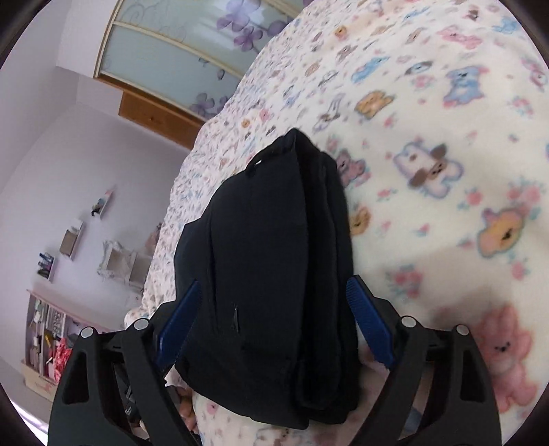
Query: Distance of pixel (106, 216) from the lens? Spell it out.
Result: two hundred three centimetres
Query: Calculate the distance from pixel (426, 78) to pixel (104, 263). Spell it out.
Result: two hundred fifty centimetres
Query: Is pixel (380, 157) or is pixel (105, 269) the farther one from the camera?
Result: pixel (105, 269)
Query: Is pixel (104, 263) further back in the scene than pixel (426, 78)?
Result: yes
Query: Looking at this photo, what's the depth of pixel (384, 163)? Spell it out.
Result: twelve centimetres
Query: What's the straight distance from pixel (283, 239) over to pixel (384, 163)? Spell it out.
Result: eight centimetres
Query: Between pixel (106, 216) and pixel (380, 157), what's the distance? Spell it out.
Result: two hundred eighty-nine centimetres
